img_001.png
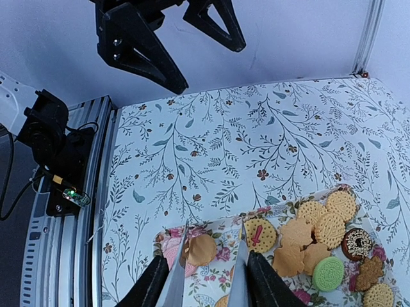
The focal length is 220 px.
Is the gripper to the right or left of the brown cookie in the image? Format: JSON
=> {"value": "left"}
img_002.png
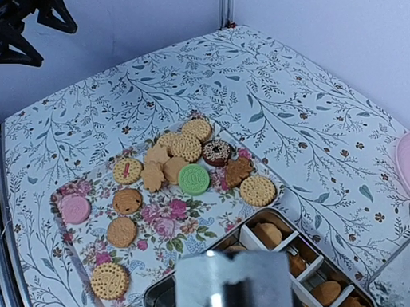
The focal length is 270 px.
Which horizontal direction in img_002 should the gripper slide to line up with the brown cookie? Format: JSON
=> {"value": "left"}
